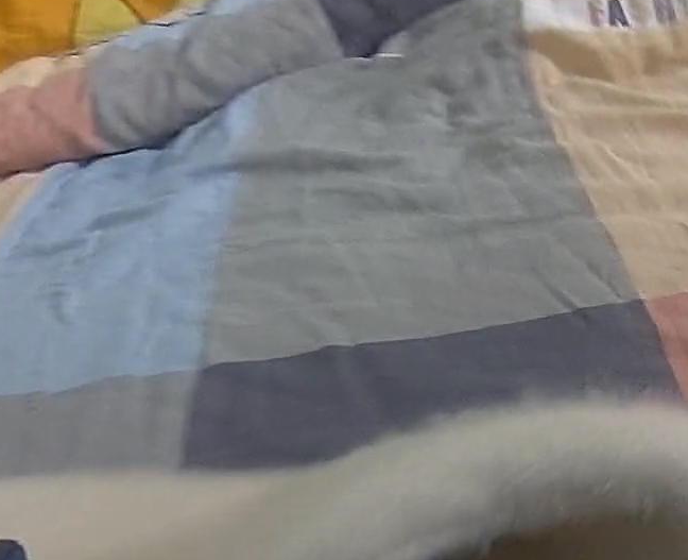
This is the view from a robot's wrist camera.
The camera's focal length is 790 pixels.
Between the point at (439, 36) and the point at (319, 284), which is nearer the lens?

the point at (319, 284)

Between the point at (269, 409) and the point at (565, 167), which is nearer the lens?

the point at (269, 409)

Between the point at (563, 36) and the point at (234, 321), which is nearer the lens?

the point at (234, 321)

